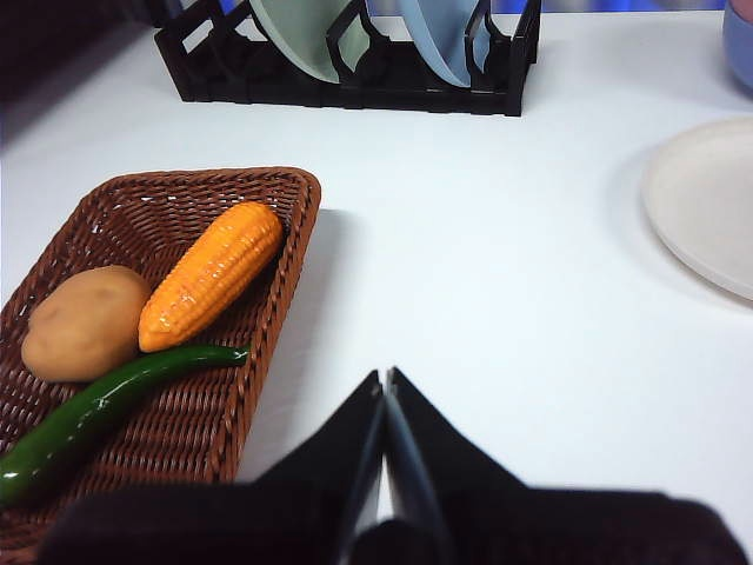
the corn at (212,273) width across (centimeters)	4
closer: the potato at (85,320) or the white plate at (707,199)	potato
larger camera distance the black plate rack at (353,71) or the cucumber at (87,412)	black plate rack
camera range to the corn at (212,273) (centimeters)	34
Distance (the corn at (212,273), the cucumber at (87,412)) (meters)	0.11
